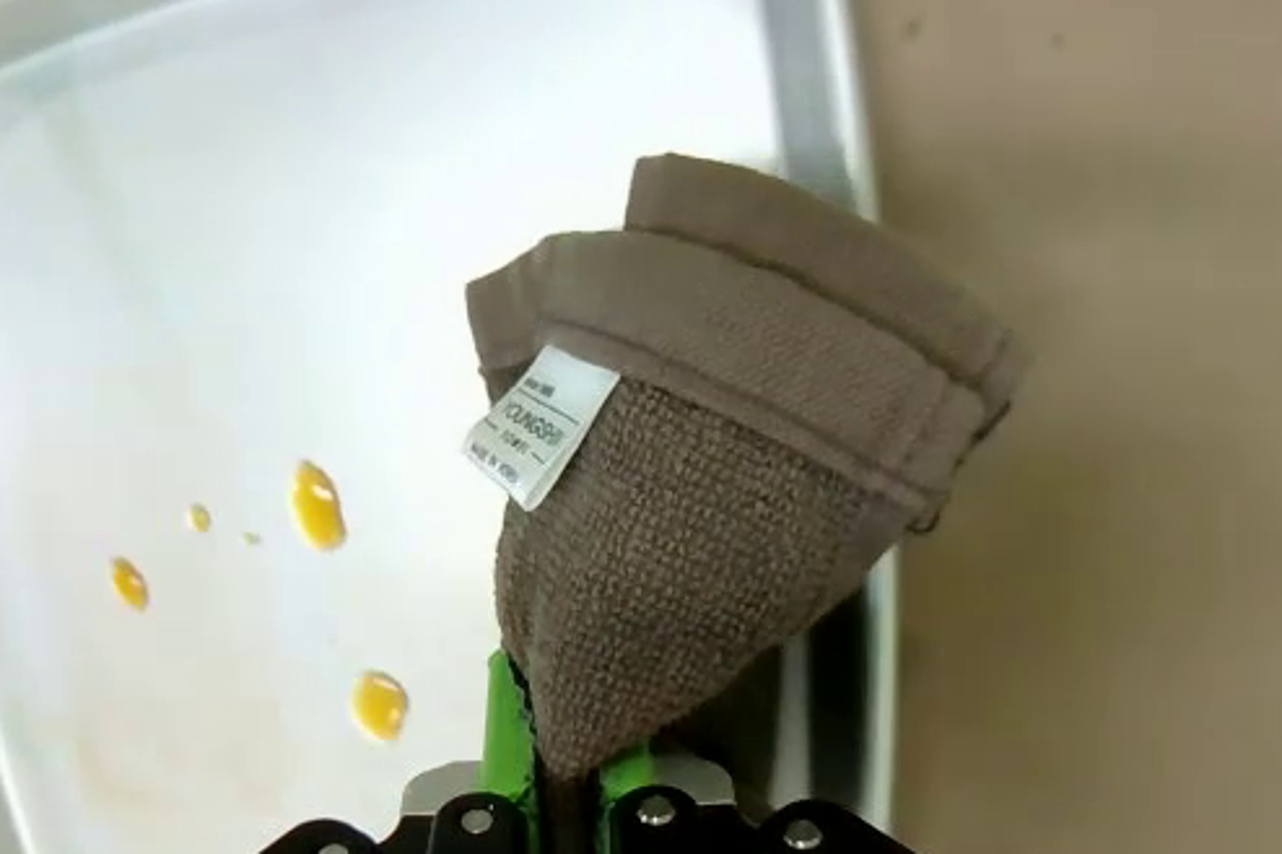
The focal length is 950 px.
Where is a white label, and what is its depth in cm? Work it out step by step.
Pixel: (533, 432)
Edge pixels: (496, 480), (577, 359)
Apparent span = √((577 - 496)² + (480 - 359)²) = 146 px
Actual span ≈ 1.9 cm
Depth = focal length × actual span / apparent span = 950 × 1.9 / 146 = 12.4 cm
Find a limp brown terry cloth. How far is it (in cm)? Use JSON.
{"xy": [798, 408], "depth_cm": 10.7}
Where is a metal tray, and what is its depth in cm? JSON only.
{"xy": [169, 193], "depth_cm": 22.5}
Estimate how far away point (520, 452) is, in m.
0.12
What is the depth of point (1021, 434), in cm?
17.9
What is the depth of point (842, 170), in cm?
16.5
